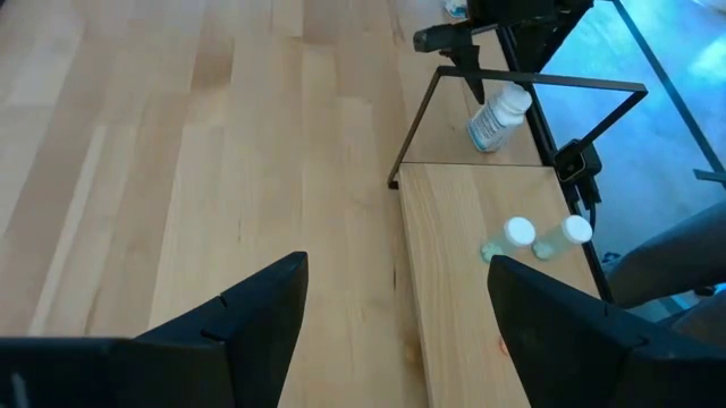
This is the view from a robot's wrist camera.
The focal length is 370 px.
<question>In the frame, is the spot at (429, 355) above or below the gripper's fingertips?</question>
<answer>Below.</answer>
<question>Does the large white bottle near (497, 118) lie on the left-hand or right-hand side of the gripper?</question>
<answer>Right.</answer>
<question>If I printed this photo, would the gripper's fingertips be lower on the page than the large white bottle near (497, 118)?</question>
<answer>Yes.</answer>
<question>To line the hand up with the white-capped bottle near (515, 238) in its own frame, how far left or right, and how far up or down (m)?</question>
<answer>Right 0.120 m; down 0.080 m.</answer>
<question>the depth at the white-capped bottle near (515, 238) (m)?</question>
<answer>0.320 m.</answer>
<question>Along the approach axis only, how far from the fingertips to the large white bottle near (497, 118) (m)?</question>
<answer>0.364 m.</answer>
